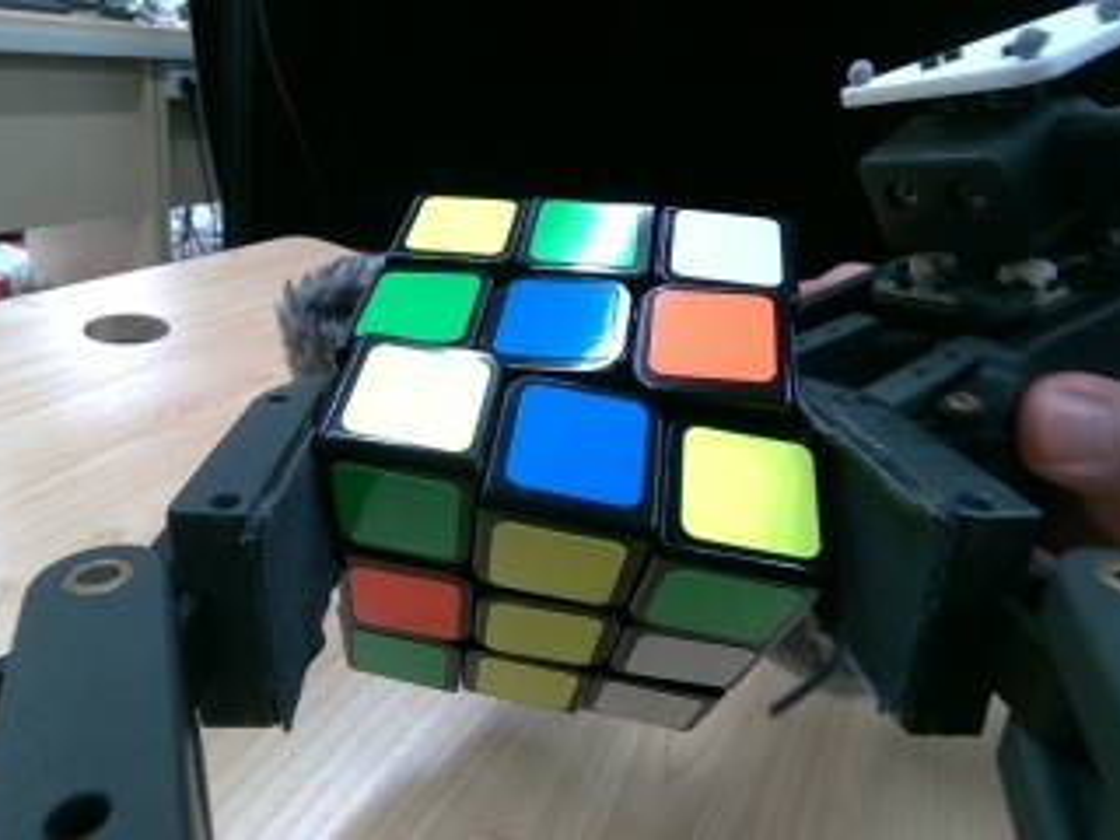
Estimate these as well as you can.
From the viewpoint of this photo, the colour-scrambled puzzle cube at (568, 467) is 8.5 centimetres away.
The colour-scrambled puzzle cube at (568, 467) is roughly 5.7 centimetres across.
